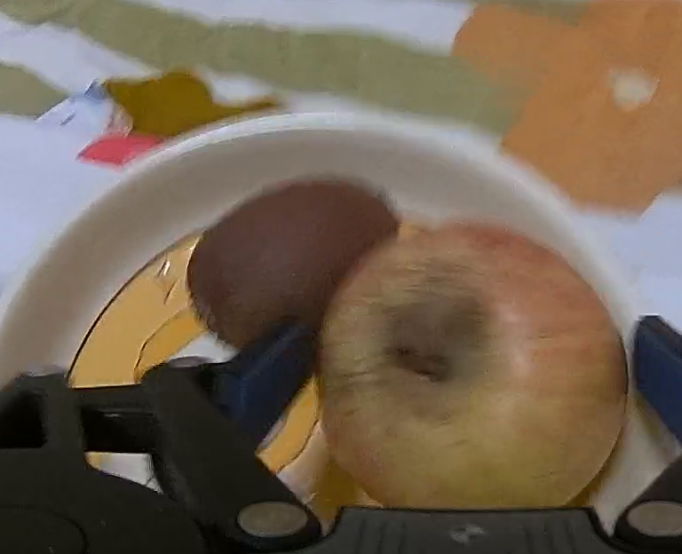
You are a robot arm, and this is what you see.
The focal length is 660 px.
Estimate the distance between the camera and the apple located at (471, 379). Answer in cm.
11.7 cm
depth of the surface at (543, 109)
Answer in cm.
45.7 cm
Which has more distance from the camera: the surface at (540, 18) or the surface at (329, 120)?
The surface at (540, 18)
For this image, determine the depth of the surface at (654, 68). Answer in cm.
45.9 cm
